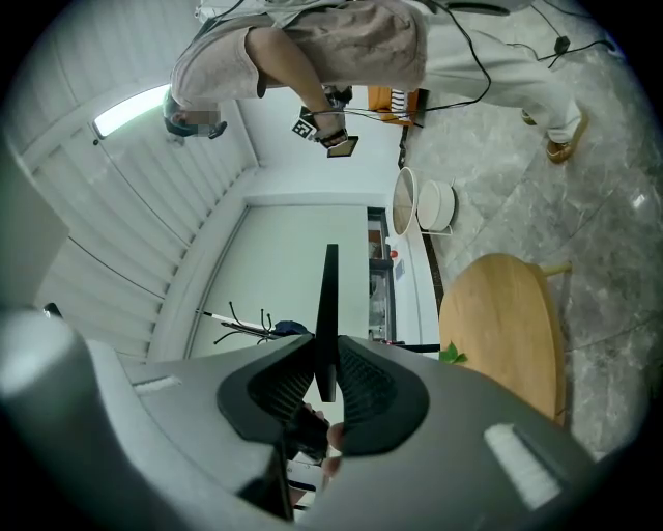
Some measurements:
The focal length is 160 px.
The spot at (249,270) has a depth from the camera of 5.7 ft.
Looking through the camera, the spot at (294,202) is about 7.4 ft away.
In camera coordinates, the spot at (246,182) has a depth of 7.7 ft.
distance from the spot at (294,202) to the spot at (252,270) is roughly 3.9 ft
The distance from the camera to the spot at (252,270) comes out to 5.7 ft.
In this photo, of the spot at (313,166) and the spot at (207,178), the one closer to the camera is the spot at (207,178).
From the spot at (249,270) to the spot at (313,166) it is 6.7 ft.
